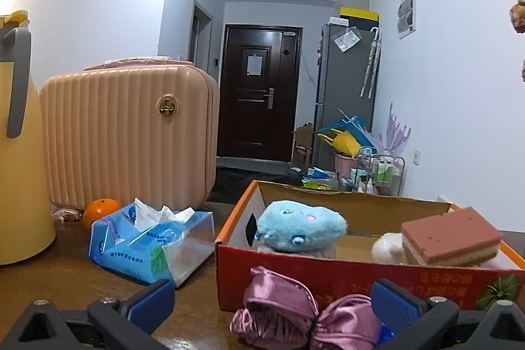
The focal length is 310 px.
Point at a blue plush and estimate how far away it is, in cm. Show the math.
Pixel: (300, 224)
Edge pixels: (256, 223), (346, 233)
Apparent span = sqrt((346 - 256)^2 + (233 - 223)^2) = 91 px
Actual span: about 8.8 cm
Depth = focal length * actual span / apparent span = 310 * 8.8 / 91 = 30.0 cm
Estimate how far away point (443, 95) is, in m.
1.363
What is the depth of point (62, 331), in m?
0.067
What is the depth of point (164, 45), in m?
2.380
